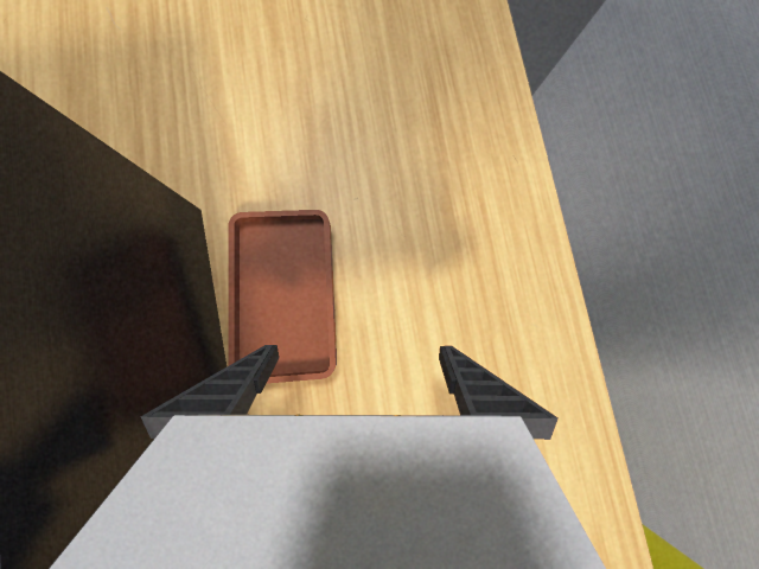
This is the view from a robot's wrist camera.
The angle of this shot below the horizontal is 82°.
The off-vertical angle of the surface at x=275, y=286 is 90°.
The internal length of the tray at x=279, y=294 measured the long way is 4.2in.
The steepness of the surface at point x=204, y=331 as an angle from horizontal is 90°.
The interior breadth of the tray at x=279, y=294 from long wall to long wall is 2.4in.
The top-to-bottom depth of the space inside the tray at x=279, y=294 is 0.3in.
